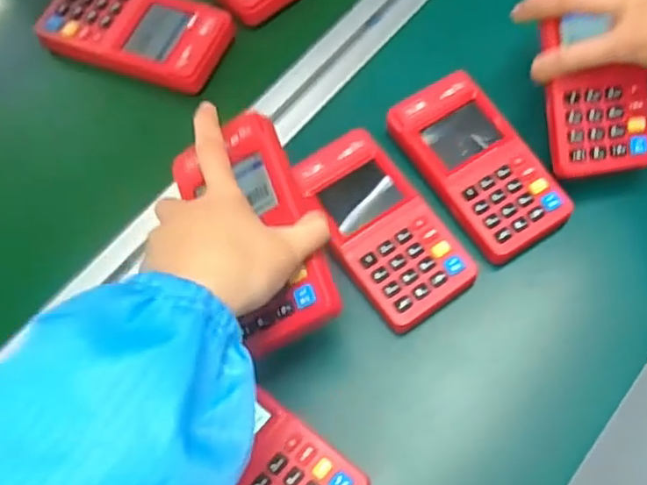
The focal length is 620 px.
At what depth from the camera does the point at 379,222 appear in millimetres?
421

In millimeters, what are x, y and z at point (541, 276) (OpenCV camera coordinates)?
(186, 29, 504)

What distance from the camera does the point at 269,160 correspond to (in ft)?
1.248

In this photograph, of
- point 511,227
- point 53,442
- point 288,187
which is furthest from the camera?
point 511,227

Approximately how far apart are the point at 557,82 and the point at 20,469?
1.213 feet

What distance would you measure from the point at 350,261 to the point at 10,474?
237 mm

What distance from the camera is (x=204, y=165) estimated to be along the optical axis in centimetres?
36.1

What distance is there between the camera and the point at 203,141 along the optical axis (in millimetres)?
369

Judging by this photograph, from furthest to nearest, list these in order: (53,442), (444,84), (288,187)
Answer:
(444,84)
(288,187)
(53,442)

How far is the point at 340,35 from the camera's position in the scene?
52.0 centimetres

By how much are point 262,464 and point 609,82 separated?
33.4 centimetres

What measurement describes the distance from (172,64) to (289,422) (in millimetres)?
278

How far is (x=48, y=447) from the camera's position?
0.745ft

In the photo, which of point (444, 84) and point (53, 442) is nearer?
point (53, 442)

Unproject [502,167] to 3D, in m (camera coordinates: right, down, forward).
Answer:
(0.127, -0.052, 0.428)

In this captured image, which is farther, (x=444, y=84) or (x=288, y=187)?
(x=444, y=84)

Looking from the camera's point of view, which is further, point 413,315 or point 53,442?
point 413,315

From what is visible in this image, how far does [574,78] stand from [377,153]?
142mm

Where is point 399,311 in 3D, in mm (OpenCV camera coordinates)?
(51, 46, 398)

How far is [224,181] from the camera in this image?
355mm

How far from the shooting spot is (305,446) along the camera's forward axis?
366mm

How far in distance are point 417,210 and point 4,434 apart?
0.898 ft

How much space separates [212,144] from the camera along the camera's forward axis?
0.369 metres
